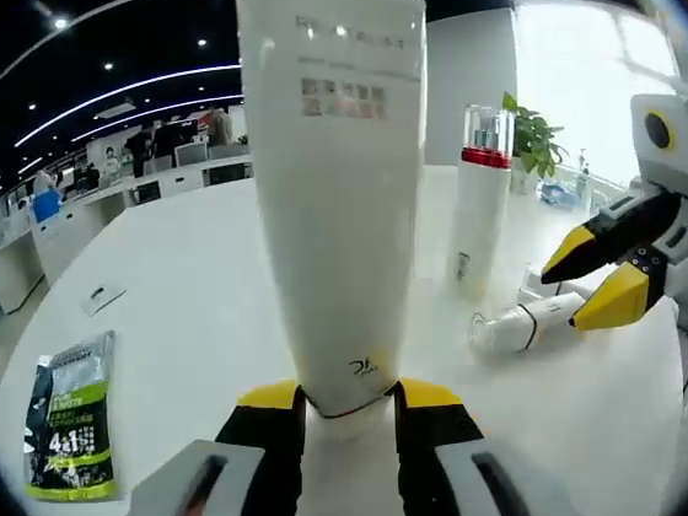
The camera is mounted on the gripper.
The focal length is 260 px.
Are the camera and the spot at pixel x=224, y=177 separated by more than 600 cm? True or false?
false
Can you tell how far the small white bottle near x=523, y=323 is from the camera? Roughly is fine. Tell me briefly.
Roughly 15 cm from the viewpoint.
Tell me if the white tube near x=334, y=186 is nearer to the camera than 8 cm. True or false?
true
